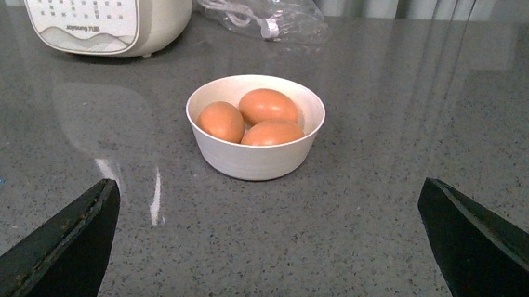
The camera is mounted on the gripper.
The fingertips would draw level with the white bowl located at x=255, y=158 after a forward move of 14.9 centimetres.
